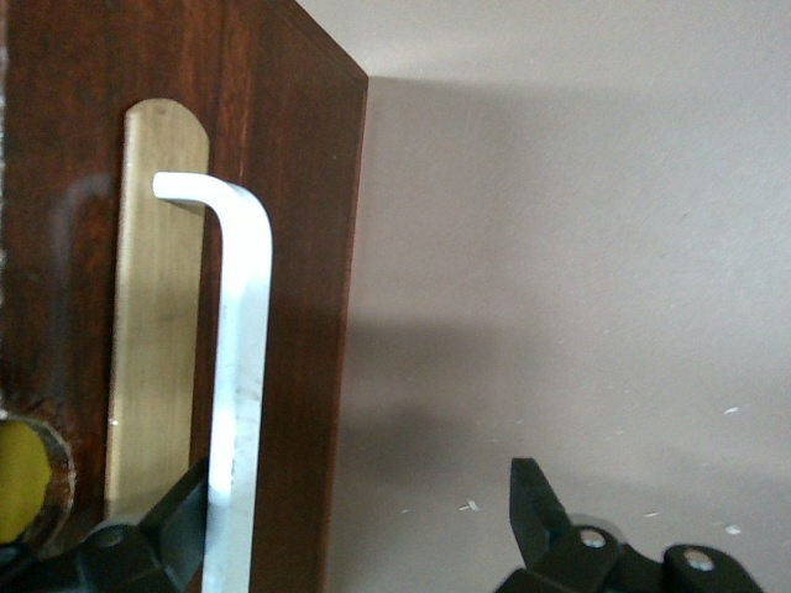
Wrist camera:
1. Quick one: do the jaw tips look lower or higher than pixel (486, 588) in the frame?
higher
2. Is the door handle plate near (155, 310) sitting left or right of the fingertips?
left
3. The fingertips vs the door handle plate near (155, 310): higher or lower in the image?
lower
